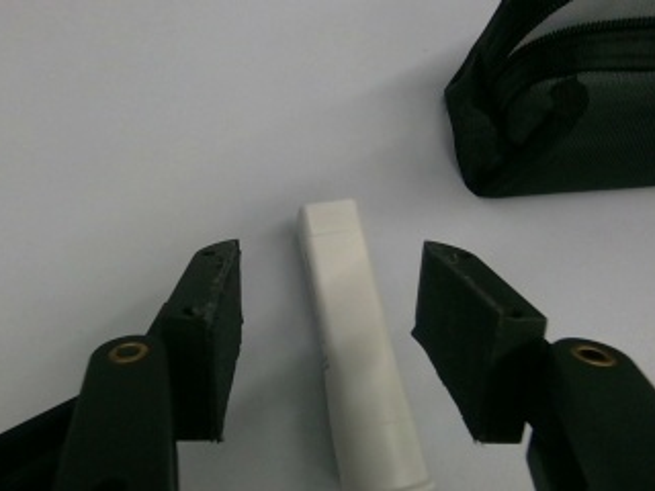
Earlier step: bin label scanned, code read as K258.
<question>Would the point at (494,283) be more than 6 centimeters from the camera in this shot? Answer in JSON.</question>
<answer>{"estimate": true}</answer>
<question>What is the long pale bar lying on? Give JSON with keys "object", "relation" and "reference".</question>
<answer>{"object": "long pale bar", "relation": "on", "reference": "plain white surface"}</answer>
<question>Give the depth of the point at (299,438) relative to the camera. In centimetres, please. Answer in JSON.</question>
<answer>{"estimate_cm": 13.9}</answer>
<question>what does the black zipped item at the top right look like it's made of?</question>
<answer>It looks like black mesh fabric.</answer>
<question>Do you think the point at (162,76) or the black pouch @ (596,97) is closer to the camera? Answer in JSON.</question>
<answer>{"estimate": "black pouch @ (596,97)"}</answer>
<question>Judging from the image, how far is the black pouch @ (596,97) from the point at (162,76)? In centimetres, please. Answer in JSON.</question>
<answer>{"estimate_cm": 15.7}</answer>
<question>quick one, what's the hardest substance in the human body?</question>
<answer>tooth enamel</answer>
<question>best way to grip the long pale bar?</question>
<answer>close gently across its narrow width</answer>
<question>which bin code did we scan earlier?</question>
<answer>K258</answer>
